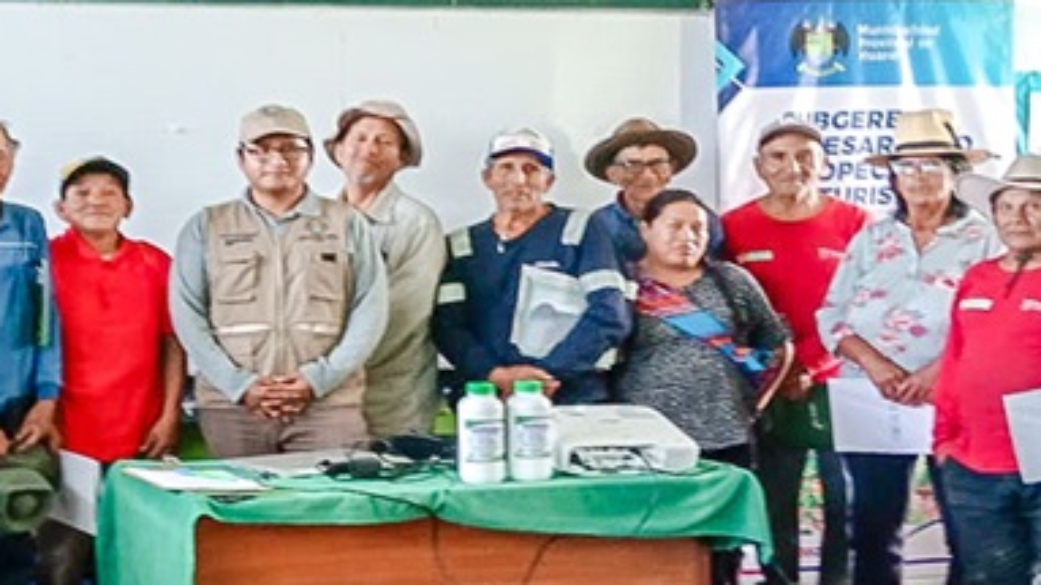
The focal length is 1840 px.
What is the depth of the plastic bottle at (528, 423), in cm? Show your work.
Edges: (531, 379), (531, 481)
Physical span ≈ 22.6 cm
Span in pixels = 481 − 379 = 102 px
Distance = focal length × physical span ÷ span in pixels = 1840 × 22.6 ÷ 102 = 407.7 cm
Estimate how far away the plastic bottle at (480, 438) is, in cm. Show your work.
Edges: (482, 380), (481, 484)
Physical span ≈ 22.8 cm
Span in pixels = √((482 − 481)² + (484 − 380)²) = 104 px
Distance = focal length × physical span ÷ span in pixels = 1840 × 22.8 ÷ 104 = 403.4 cm
